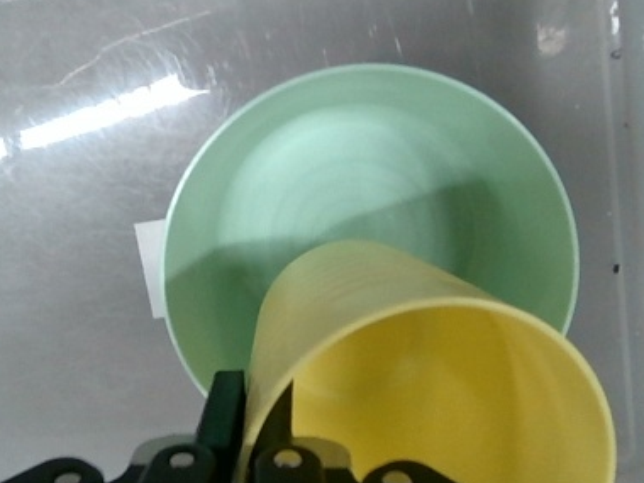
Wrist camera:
> Which of the spot at (270,466) and the spot at (405,38) is the camera farther from?
the spot at (405,38)
> Depth of the bowl @ (355,182) from the viewer?
228 mm
> Camera distance of the cup @ (456,402)?
203 mm
> Give the depth of the spot at (75,366) relative to the camera.
241 mm
> What is the distance between the camera and the spot at (434,33)?
217 mm
> What depth does the camera see the spot at (438,155) at?
224 mm
> I want the one farther from the camera, the spot at (210,192) or the spot at (272,314).
the spot at (210,192)
> how far is it the bowl @ (355,182) to the cup @ (456,402)
79 mm
